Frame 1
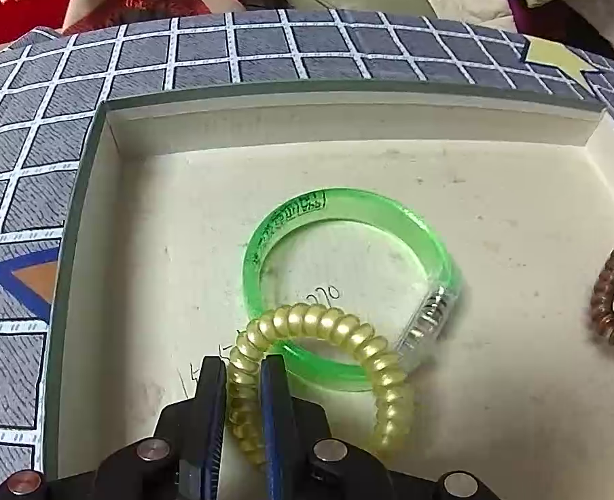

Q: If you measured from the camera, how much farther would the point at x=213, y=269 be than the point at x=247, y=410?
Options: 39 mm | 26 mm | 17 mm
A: 39 mm
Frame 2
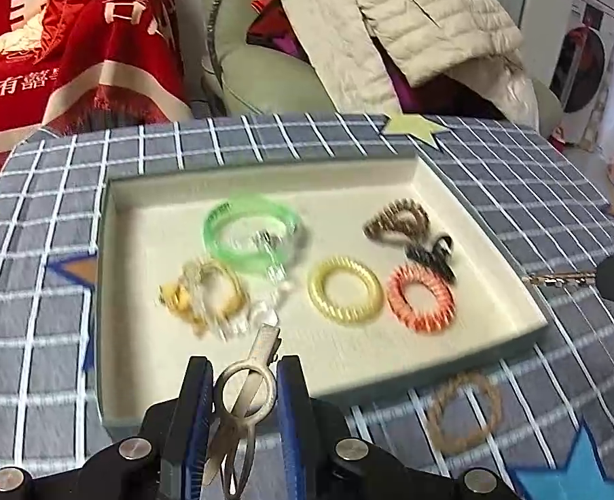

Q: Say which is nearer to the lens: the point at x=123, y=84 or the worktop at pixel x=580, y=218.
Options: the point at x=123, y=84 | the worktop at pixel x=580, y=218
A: the worktop at pixel x=580, y=218
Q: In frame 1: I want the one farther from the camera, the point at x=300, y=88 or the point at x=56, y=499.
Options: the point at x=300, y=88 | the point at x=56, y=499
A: the point at x=300, y=88
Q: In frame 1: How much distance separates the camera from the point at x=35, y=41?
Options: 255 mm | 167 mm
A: 255 mm
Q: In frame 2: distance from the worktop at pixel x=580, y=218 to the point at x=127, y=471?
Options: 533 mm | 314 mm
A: 533 mm
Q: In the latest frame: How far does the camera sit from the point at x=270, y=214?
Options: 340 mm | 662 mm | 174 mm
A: 340 mm
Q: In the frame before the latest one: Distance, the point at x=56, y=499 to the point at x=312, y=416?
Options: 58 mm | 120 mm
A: 58 mm
